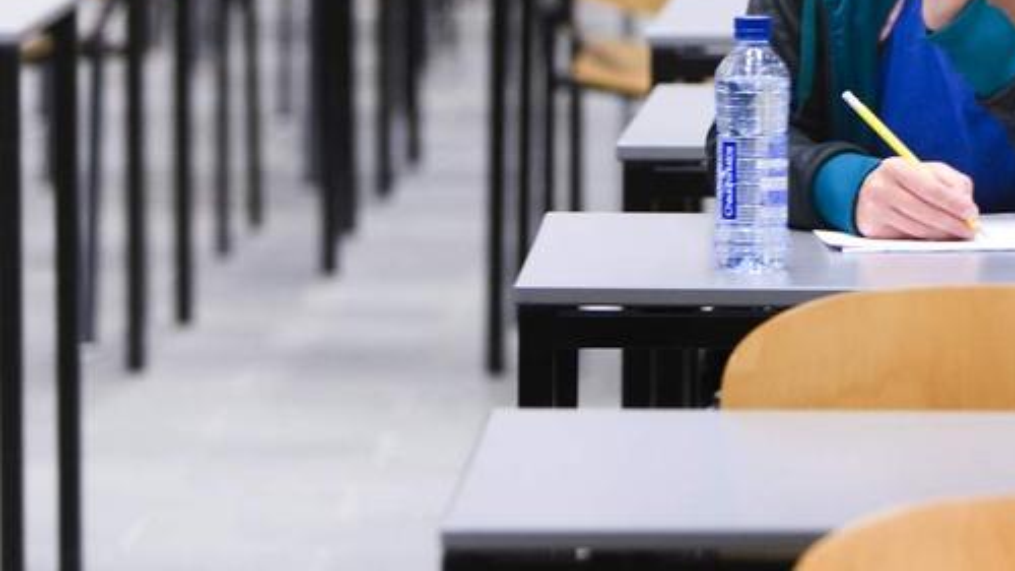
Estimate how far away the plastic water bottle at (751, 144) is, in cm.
507.8
